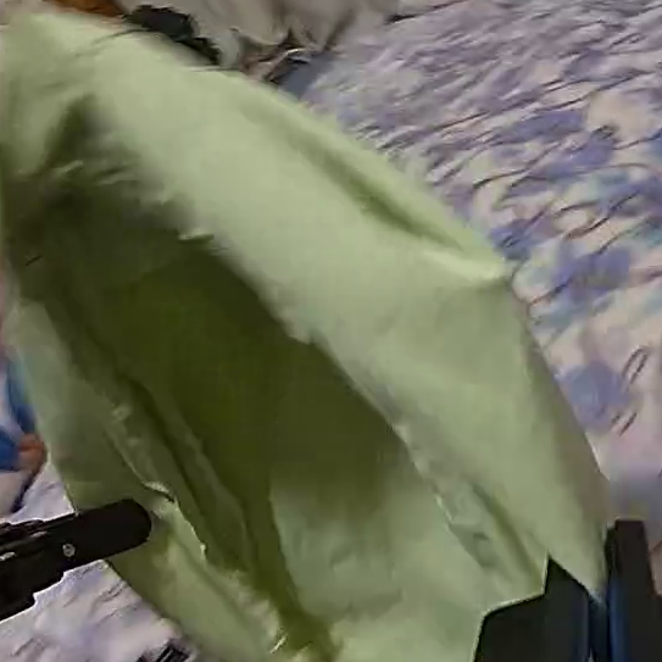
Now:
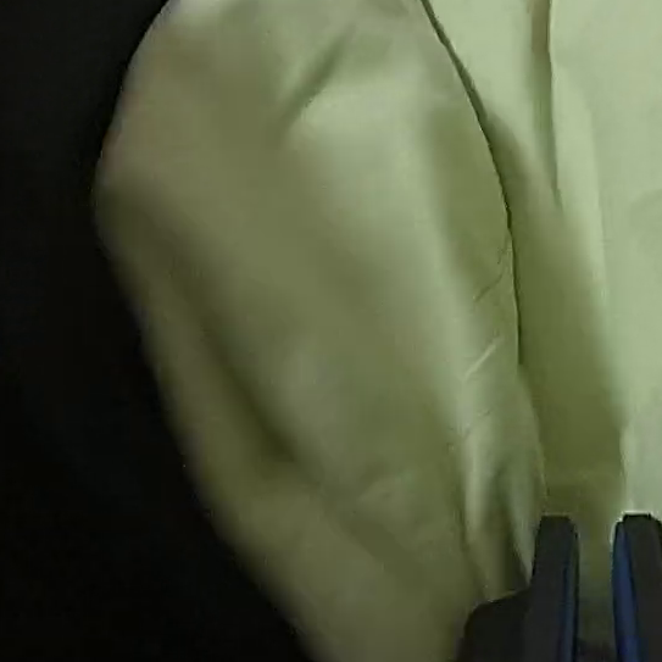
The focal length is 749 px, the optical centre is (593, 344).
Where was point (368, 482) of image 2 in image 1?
out of view
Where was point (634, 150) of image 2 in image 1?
out of view
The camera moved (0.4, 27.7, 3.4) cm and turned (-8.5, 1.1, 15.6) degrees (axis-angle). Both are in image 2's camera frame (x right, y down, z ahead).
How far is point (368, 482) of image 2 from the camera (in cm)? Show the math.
Same point in image 1: out of view, so can't triangulate
Depth by eye ≈ 11.3 cm
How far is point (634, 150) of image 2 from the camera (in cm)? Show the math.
Same point in image 1: out of view, so can't triangulate
Depth by eye ≈ 14.3 cm
